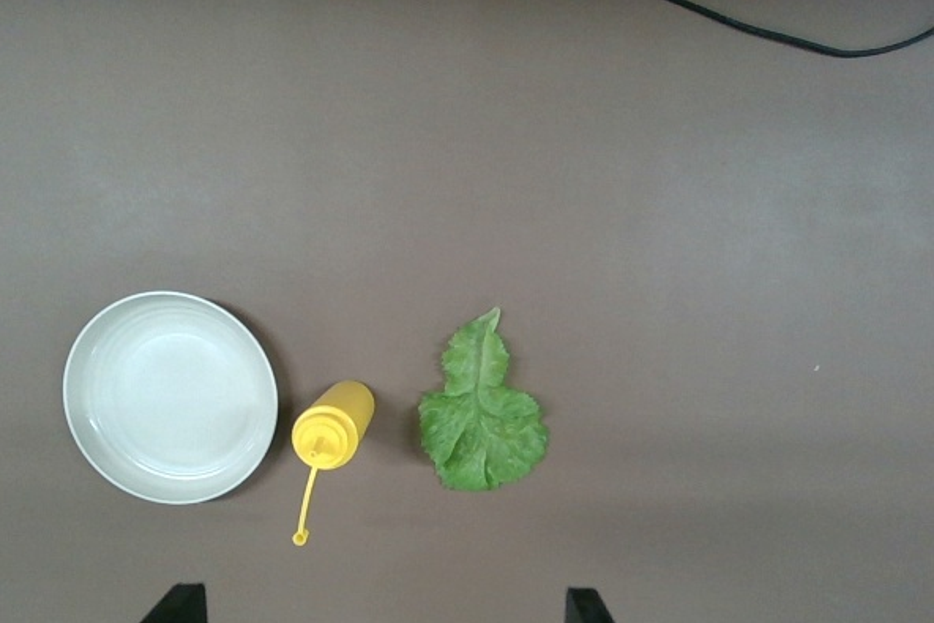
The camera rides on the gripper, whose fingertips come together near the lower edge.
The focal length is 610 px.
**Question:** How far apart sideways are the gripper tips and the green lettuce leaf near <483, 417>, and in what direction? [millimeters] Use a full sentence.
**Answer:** The lateral shift required before the jaws line up with the green lettuce leaf near <483, 417> is 61 millimeters to the right.

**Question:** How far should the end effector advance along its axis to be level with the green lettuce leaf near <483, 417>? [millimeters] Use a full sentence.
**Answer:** The along-axis distance from the fingertips to the green lettuce leaf near <483, 417> works out to 397 millimeters.

